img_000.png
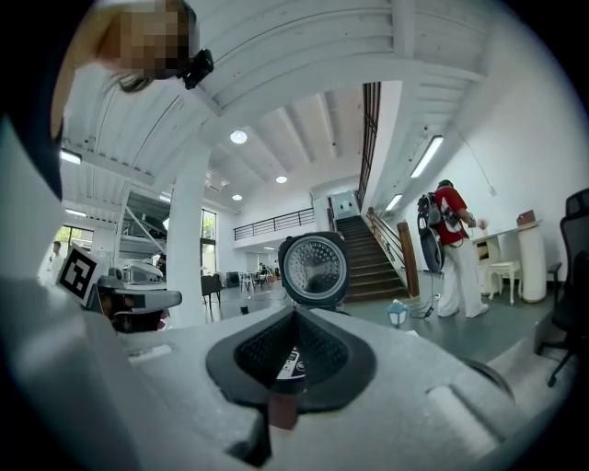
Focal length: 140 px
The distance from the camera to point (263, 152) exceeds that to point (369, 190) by 2.07 m.
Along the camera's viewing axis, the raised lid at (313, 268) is 0.50 m out.
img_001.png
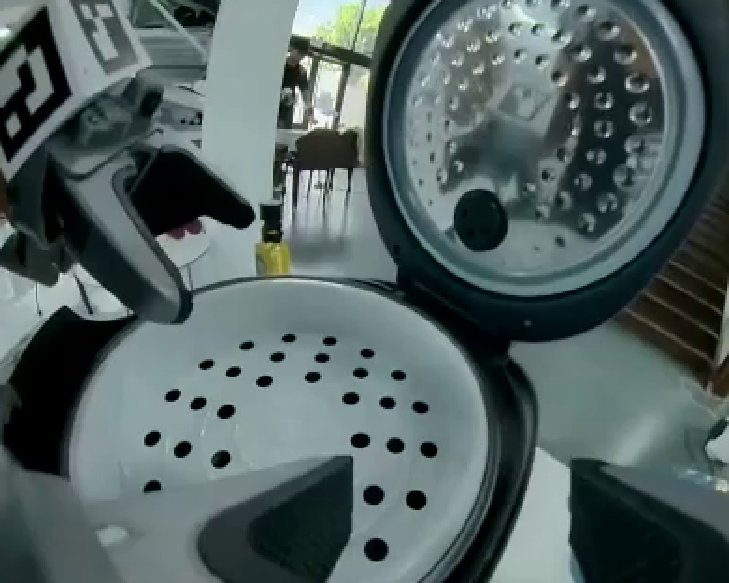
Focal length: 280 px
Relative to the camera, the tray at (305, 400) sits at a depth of 0.16 m.
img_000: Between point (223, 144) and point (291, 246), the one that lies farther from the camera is point (223, 144).
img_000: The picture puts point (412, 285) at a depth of 1.83 m.
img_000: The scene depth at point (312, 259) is 0.50 m.
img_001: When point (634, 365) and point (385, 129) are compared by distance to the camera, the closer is point (385, 129).
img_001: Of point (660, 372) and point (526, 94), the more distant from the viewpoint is point (660, 372).
